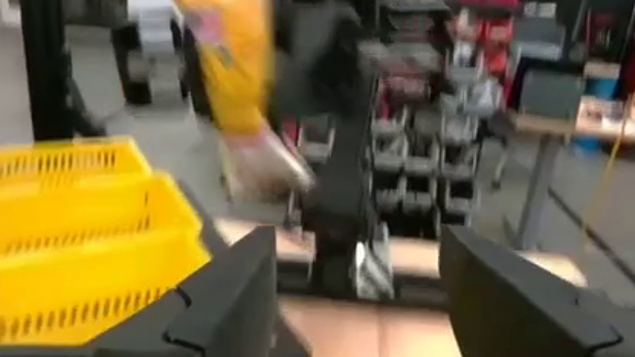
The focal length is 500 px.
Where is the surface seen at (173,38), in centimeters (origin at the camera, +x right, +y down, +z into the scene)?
(-8.1, -7.9, 27.1)

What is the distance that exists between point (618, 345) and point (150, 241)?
1.076 feet

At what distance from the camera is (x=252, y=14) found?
0.611 ft

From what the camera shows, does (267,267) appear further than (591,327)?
Yes

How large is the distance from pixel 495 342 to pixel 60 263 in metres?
0.310

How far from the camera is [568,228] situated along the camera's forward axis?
2885mm

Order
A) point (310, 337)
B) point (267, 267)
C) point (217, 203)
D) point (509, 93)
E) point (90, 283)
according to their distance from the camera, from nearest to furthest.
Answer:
point (267, 267), point (90, 283), point (310, 337), point (509, 93), point (217, 203)

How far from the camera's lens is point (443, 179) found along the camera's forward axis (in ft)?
7.372

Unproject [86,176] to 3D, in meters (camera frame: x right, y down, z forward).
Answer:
(-0.235, -0.003, 0.492)

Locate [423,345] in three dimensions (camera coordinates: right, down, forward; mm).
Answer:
(124, 195, 581)

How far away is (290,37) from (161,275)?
0.212 meters

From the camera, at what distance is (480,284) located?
86 mm

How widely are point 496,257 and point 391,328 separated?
549 millimetres

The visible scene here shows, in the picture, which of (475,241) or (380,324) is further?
(380,324)

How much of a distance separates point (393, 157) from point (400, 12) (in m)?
1.995

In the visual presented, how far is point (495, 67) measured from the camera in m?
2.102

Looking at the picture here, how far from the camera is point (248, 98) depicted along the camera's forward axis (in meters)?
0.196

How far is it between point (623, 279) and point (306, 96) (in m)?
2.674

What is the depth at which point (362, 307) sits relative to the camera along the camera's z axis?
63.9 centimetres

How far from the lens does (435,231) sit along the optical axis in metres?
2.339

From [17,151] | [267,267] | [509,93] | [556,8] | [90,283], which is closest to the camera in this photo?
[267,267]

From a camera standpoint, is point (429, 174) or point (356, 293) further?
point (429, 174)

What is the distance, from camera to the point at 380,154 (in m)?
2.228
